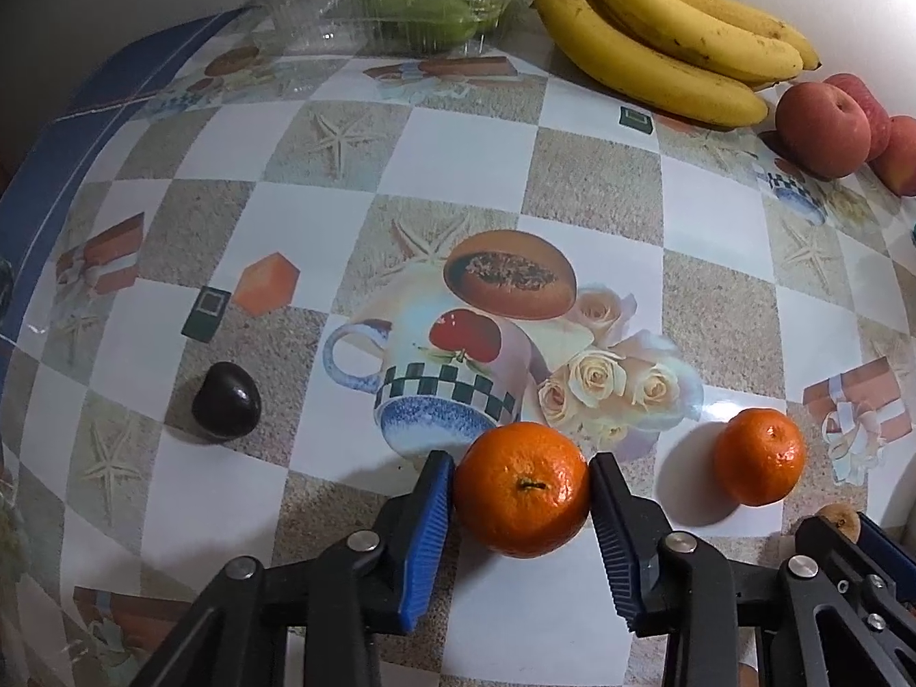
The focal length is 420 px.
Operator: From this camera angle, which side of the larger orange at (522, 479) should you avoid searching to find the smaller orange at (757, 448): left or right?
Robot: left
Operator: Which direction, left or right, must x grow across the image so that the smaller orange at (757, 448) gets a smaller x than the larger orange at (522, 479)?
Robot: left
